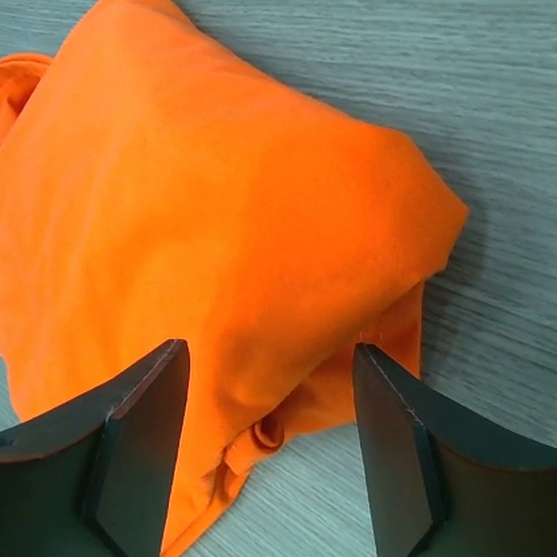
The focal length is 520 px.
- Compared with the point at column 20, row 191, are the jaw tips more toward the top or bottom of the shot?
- bottom
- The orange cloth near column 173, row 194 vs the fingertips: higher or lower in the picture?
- higher
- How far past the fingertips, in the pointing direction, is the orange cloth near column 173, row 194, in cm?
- approx. 5.0 centimetres
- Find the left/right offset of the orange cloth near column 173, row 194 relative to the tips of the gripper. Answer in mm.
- left by 31 millimetres
